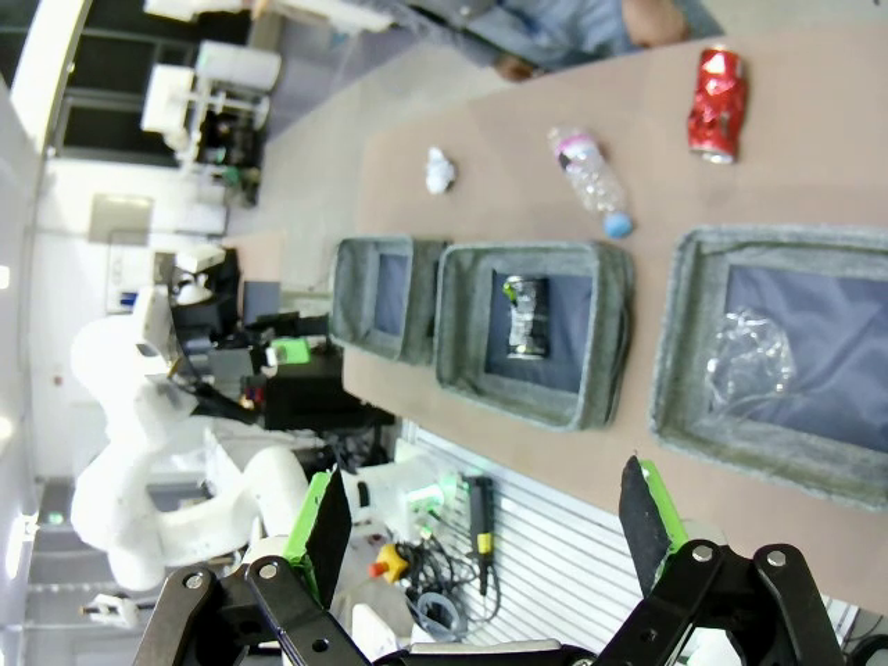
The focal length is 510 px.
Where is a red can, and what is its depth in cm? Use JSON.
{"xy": [719, 97], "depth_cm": 43.5}
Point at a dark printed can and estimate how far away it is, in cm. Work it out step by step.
Location: (525, 292)
Opposite edges: (524, 276), (528, 358)
Span in pixels = √((528 - 524)² + (358 - 276)²) = 82 px
True span ≈ 11.0 cm
Distance from the camera = focal length × true span / span in pixels = 510 × 11.0 / 82 = 68.4 cm
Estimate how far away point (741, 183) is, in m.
0.47
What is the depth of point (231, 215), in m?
6.02
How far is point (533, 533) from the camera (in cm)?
89.9
